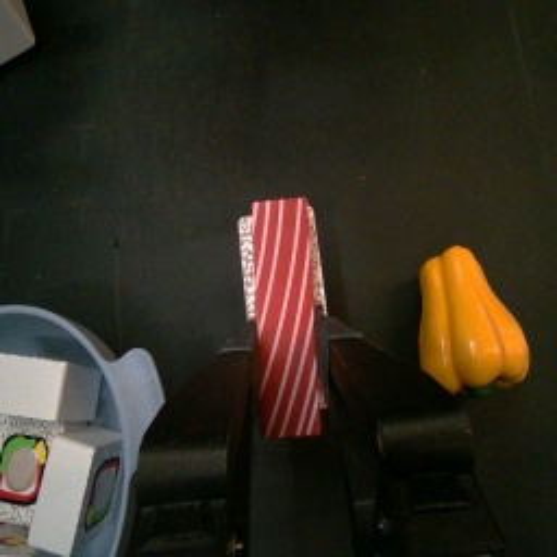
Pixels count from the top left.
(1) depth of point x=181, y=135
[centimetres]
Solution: 18.5
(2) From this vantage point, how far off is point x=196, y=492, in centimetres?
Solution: 6.9
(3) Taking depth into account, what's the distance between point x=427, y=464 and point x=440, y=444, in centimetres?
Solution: 0.4
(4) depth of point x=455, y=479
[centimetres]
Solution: 7.1
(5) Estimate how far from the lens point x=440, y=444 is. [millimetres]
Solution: 72
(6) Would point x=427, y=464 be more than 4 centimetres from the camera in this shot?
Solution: yes
